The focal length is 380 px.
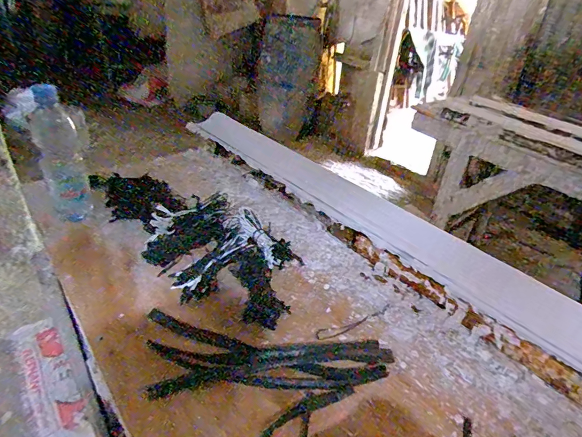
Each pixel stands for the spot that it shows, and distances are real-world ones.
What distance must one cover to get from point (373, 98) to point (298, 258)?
2214mm

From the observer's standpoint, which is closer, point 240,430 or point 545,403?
point 240,430

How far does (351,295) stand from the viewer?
592mm

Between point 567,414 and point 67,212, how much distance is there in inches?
30.96

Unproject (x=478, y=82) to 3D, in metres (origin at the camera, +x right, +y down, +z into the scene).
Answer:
(0.980, -0.709, 1.963)

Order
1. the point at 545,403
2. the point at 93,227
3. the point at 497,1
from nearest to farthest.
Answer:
the point at 545,403, the point at 93,227, the point at 497,1

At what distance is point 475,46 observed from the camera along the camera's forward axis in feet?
6.318

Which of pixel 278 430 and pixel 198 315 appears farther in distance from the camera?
pixel 198 315

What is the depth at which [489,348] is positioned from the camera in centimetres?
52.8

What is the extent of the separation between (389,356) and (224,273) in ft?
0.867

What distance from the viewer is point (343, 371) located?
48.0cm

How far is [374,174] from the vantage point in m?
2.658

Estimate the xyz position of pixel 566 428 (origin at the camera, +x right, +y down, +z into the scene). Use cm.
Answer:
(32.3, 24.6, 44.1)

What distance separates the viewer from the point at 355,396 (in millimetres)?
459

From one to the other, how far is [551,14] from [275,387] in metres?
2.135

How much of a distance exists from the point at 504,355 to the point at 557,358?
6.2 centimetres

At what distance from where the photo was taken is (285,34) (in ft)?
8.405

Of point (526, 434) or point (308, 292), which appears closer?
point (526, 434)

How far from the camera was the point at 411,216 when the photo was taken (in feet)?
2.578

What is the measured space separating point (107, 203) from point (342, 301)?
17.98 inches

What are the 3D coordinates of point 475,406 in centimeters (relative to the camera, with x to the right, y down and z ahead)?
(22.6, 23.1, 46.1)

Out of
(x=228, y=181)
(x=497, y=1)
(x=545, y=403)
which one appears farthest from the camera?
(x=497, y=1)

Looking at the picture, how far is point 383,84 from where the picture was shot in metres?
2.585
